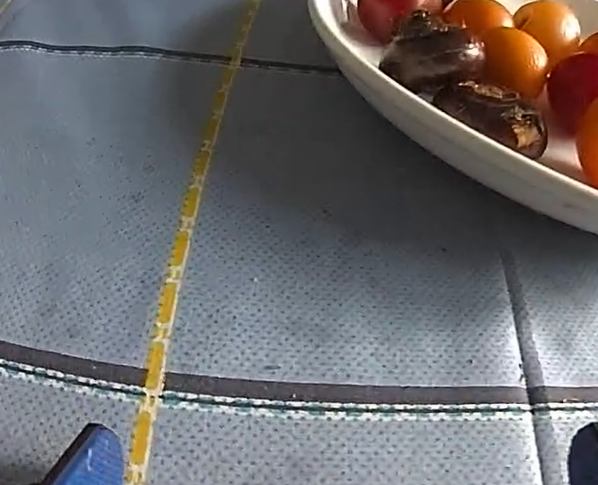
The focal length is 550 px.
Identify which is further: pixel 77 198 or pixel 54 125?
pixel 54 125

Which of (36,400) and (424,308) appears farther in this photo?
(424,308)

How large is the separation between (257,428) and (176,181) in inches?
3.73

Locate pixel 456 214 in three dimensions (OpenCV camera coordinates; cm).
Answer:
(5.6, -1.0, 19.1)

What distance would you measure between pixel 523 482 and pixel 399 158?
12.9 centimetres

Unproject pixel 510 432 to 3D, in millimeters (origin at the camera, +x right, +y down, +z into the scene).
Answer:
(57, 51, 134)

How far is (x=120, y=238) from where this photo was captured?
16.9 cm

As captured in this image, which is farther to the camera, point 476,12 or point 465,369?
point 476,12

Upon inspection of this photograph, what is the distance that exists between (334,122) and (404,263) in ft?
0.25

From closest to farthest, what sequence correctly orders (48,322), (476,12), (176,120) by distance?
1. (48,322)
2. (176,120)
3. (476,12)

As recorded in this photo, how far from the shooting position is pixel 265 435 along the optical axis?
0.426 feet

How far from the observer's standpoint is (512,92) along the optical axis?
0.641 feet

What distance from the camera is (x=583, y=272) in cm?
17.8

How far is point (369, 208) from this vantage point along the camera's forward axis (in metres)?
0.19

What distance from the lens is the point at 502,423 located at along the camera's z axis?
0.446 feet

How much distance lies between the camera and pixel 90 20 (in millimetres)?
271

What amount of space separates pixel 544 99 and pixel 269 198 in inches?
5.45

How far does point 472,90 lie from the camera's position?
18.8 cm

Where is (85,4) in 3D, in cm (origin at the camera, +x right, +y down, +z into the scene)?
(-12.8, -14.2, 28.6)

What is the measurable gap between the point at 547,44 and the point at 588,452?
20.7 centimetres

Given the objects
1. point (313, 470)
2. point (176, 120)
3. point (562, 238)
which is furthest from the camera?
point (176, 120)

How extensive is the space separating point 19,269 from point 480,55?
18.1 cm

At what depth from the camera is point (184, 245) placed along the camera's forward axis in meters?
0.17
